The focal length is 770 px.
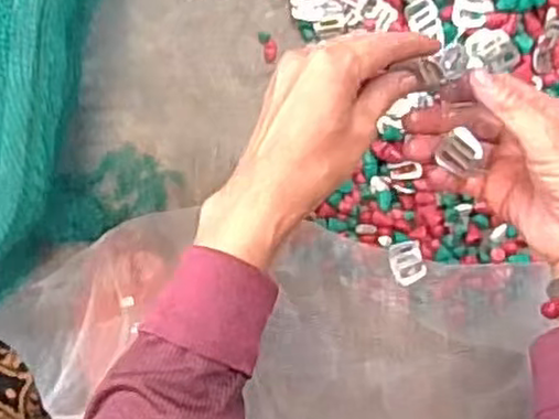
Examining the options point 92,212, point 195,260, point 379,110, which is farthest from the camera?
point 92,212

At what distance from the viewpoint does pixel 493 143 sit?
18.06 inches

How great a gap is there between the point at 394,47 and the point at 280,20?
0.274m

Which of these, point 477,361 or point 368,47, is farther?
point 477,361

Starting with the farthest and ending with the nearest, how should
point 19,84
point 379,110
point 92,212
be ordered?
point 92,212, point 19,84, point 379,110

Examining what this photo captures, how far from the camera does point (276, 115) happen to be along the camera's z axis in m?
0.389

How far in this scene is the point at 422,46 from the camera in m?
0.414

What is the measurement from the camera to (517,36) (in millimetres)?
623

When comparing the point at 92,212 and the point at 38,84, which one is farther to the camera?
the point at 92,212

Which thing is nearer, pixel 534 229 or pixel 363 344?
pixel 534 229

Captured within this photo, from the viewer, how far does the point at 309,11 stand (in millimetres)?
651

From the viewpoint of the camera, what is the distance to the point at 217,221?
0.382 metres

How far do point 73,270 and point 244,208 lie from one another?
0.904 feet

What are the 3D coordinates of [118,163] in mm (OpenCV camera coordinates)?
(-135, -38, 646)

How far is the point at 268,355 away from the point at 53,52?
0.856 feet

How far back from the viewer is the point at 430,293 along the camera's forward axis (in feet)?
2.002

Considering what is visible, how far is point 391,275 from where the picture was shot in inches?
24.01

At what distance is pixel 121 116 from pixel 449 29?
0.281m

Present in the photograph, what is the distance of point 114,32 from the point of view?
66.2 cm

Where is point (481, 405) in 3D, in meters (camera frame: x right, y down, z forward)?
(0.134, 0.130, 0.508)

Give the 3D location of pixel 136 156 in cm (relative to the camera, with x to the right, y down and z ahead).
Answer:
(-12.1, -4.5, 64.7)

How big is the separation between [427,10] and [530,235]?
264 millimetres

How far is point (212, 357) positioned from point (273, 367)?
0.211 m
